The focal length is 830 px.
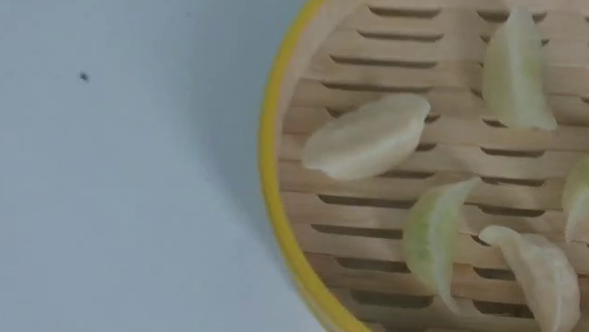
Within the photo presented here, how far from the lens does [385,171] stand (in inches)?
15.07

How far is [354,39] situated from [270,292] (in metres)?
0.13

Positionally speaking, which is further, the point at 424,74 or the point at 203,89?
the point at 203,89

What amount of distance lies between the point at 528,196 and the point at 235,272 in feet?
0.48

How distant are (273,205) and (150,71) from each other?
14.8 centimetres

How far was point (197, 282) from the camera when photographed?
415 millimetres

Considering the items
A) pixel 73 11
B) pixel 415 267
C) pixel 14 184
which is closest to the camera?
pixel 415 267

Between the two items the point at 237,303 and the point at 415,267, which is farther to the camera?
the point at 237,303

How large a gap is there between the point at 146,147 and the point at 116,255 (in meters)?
0.06

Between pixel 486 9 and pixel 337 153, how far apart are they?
0.11 meters

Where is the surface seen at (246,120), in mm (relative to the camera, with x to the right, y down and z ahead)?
(-25, -24, 445)

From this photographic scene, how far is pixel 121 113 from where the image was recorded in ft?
1.50

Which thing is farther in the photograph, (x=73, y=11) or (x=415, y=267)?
(x=73, y=11)

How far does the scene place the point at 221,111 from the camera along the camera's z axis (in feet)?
1.47

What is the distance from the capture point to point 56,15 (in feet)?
1.59

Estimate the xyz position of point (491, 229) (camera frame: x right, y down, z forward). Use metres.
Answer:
(0.087, 0.028, 0.365)

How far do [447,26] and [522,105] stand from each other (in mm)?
62

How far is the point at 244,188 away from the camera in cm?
43.1

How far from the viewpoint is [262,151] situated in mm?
364

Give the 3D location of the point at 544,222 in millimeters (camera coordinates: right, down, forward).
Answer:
(112, 25, 370)

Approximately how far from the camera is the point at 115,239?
1.409ft

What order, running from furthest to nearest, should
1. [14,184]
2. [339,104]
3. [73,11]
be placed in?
1. [73,11]
2. [14,184]
3. [339,104]

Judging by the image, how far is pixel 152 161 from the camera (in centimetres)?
44.3
